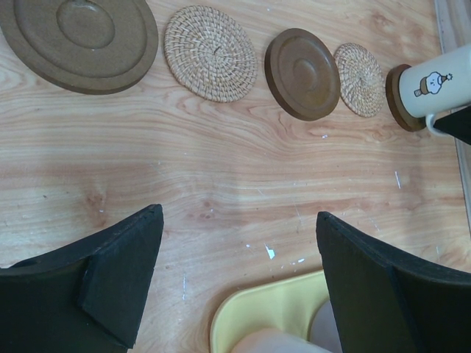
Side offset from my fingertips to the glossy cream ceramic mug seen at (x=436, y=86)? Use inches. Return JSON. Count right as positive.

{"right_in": 10.5}

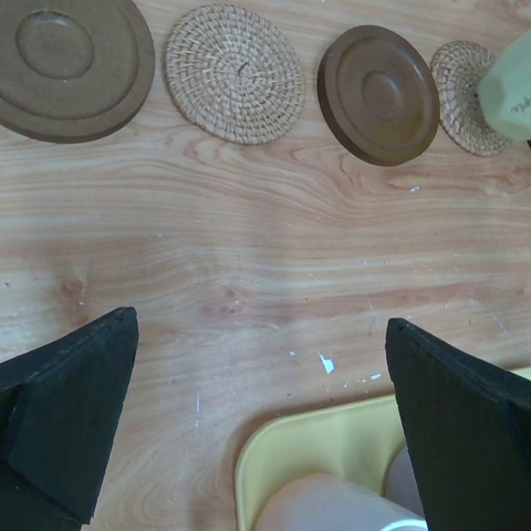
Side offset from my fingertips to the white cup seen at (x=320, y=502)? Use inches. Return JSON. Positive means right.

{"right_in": 1.3}

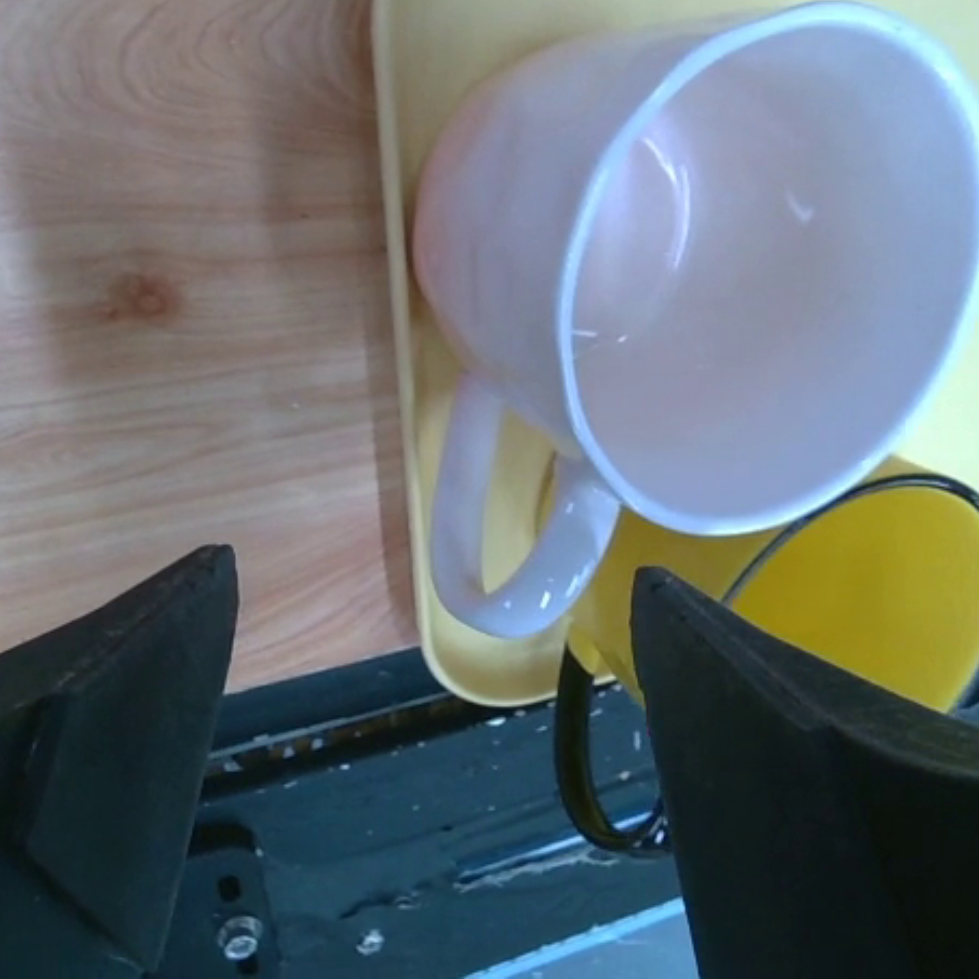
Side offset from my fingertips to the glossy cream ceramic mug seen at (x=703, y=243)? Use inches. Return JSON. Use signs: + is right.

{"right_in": 2.6}

